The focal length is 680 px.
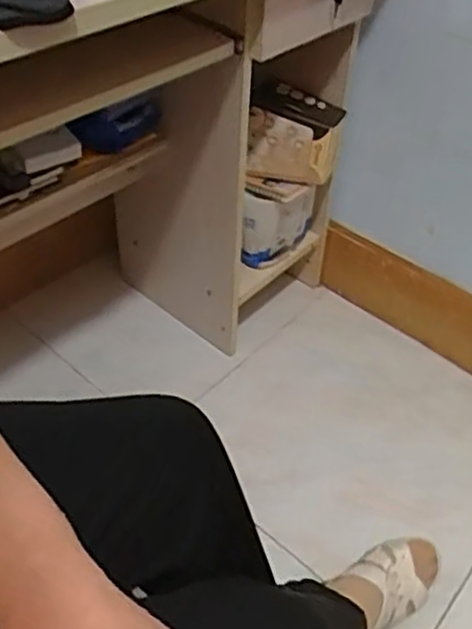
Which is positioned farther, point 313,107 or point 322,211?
point 322,211

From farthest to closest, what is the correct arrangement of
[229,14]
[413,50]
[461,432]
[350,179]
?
1. [350,179]
2. [461,432]
3. [413,50]
4. [229,14]

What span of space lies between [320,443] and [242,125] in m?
0.55

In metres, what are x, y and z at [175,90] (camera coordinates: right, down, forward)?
(-0.088, -0.329, 0.972)

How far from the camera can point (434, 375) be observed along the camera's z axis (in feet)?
4.09

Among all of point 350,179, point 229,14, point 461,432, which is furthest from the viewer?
point 350,179

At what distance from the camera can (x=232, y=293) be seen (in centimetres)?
118.3

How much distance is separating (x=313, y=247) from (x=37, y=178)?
1.903 ft

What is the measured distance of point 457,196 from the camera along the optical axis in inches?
46.22

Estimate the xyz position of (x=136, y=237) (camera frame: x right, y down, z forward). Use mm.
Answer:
(-185, -144, 1259)

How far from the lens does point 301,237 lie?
1.27m

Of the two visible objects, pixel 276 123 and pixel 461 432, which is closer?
pixel 276 123

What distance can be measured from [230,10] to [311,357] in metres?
0.67

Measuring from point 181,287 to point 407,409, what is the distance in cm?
45.7

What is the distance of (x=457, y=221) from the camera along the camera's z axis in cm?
120.3

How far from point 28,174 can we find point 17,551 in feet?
2.15

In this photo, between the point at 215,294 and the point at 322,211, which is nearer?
the point at 215,294

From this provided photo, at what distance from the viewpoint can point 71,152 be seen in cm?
86.3

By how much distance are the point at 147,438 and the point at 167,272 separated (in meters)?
0.66

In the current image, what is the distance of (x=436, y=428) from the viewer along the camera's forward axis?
117.7 cm

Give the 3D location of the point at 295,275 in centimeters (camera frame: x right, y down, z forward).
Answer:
(12.3, -8.1, 139.5)

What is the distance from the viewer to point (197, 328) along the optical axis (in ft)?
4.24

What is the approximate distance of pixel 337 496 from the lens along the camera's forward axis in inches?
43.31
